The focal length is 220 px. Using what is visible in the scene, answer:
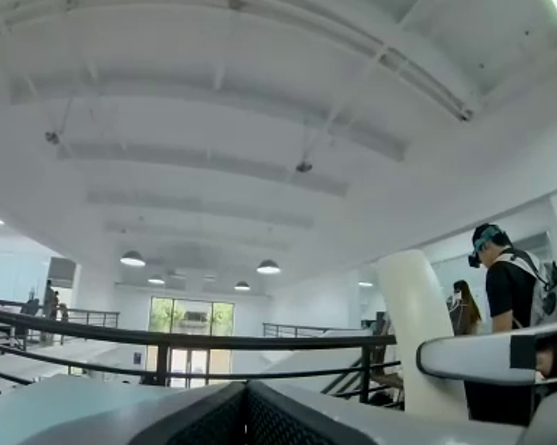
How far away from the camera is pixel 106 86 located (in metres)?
2.173

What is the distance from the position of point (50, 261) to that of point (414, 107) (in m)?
8.387

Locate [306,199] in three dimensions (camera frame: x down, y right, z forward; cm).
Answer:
(-51.0, 61.5, 486.0)

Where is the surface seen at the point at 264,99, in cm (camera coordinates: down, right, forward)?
(-163.7, -14.8, 281.4)

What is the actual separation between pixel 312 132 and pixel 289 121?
0.517m

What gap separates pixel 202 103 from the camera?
259.4 cm

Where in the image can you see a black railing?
(0,319)

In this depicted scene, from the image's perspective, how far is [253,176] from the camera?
4057mm

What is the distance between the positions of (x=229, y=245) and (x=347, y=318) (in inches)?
147.41

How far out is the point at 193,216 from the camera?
204.19 inches

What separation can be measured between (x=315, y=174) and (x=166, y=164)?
8.998 feet

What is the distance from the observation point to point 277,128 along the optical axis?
3275mm

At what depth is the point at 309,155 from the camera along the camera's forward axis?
12.481 ft

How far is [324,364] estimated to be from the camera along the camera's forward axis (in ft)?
8.798

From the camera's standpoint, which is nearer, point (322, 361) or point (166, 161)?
point (322, 361)

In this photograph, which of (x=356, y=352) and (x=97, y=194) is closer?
(x=356, y=352)

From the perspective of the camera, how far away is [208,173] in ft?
13.329

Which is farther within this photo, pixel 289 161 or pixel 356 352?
pixel 289 161
